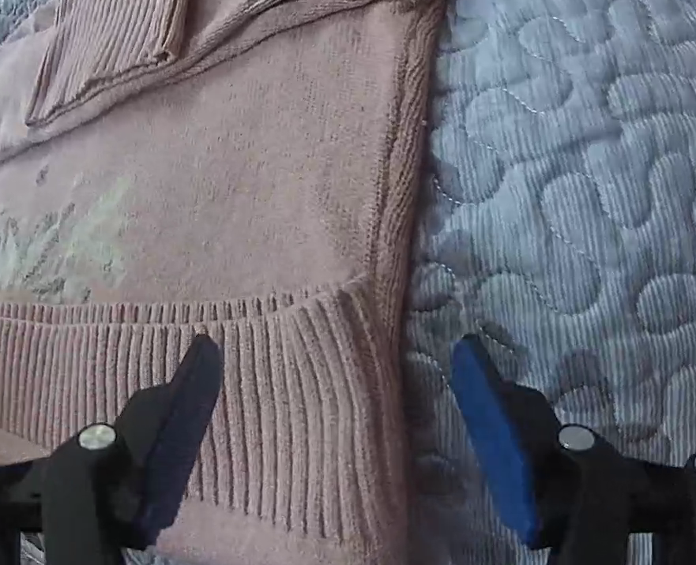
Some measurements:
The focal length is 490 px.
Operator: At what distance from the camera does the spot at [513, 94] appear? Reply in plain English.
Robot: In this image, the depth of the spot at [513, 94] is roughly 6.1 inches.
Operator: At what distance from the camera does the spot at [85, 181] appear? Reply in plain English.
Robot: In this image, the depth of the spot at [85, 181] is roughly 10.9 inches.
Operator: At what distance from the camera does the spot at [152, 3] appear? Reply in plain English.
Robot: In this image, the depth of the spot at [152, 3] is roughly 10.3 inches.
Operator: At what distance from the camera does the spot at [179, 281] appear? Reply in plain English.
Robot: In this image, the depth of the spot at [179, 281] is roughly 8.6 inches.
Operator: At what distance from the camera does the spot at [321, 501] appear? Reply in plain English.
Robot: In this image, the depth of the spot at [321, 501] is roughly 5.8 inches.
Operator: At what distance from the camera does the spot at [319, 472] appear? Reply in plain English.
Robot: In this image, the depth of the spot at [319, 472] is roughly 5.9 inches.
